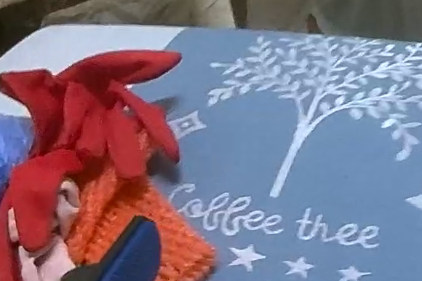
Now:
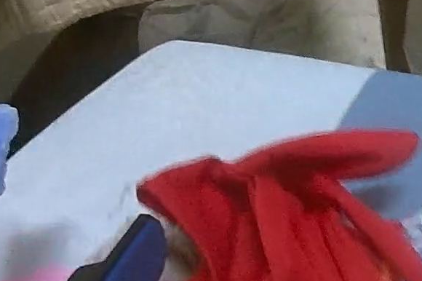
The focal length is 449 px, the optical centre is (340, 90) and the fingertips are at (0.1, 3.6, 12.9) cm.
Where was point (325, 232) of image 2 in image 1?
[108, 113]
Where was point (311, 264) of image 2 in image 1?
[91, 125]
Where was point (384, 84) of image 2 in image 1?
[191, 35]
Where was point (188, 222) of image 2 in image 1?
[25, 106]
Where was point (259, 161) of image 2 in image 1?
[72, 71]
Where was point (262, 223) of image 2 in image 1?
[66, 103]
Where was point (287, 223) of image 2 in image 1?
[84, 107]
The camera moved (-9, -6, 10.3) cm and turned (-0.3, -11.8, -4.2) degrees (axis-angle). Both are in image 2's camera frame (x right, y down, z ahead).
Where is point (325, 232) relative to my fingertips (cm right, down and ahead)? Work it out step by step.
Match in image 1: (108, 113)
Lens distortion: large, but it has little effect on this depth
Corrected for the turn = (108, 113) rotated by (0.3, 11.8, 4.2) degrees = (214, 96)
Disparity in y = 96 − 232 = -136 px
Pixels from centre = 96 − 90 = 6 px
Depth = (focal length × move down − pixels from centre × move ahead) / disparity = (449 × (-6) − 6 × 10.3) / (-136) = (-2694 − 61.8) / (-136) = -2755.8 / (-136) = 20.3 cm
Right of the camera ≈ -0.7 cm
Down from the camera ≈ 6.6 cm
From the fingertips = (right, down, depth) − fingertips = (-0.7, 6.6, 20.3) − (0.1, 3.6, 12.9) = (-0.8, 3.0, 7.4) cm
If I closed now, would that point be between the fingertips? no
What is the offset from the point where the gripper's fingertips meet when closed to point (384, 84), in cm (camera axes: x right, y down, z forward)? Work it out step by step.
Match in image 1: (191, 35)
Lens distortion: too large to triangulate
Estimated depth ≈ 35.0 cm
Right of the camera = (x − centre x) × depth / focal length = (384 − 340) × 35.0 / 449 = 3.4 cm
Down from the camera = (y − centre y) × depth / focal length = (84 − 90) × 35.0 / 449 = -0.5 cm
From the fingertips = (right, down, depth) − fingertips = (3.4, -0.5, 35.0) − (0.1, 3.6, 12.9) = (3.3, -4.1, 22.1) cm
If I closed now, would that point be between the fingertips? no
